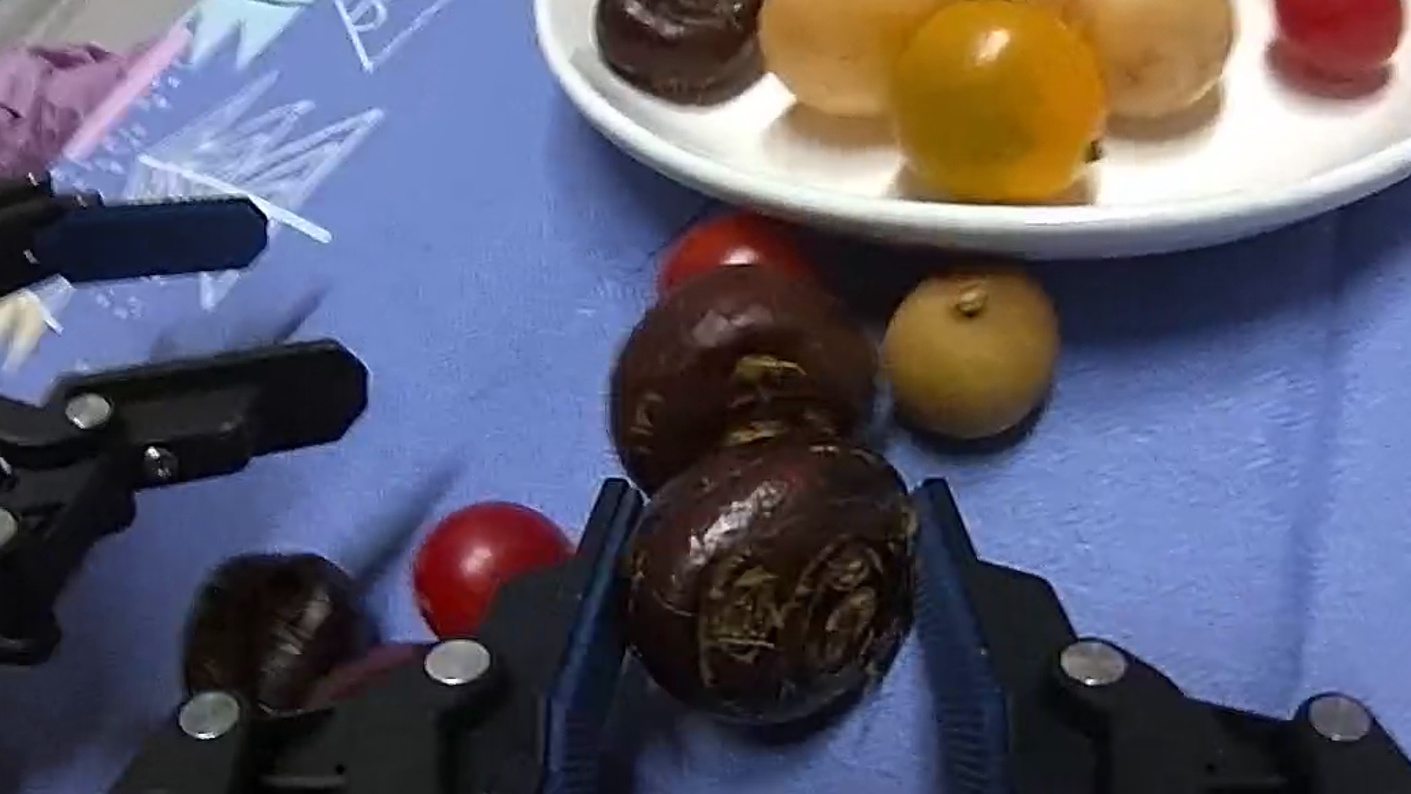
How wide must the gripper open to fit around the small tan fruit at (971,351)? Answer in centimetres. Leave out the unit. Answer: 2.8
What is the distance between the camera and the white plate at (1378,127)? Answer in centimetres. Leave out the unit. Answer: 13.6
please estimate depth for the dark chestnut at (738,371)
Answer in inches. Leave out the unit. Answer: 4.6
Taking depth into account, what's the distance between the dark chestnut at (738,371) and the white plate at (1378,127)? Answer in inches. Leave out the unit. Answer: 5.4
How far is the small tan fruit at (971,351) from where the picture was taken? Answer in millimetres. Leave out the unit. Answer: 120
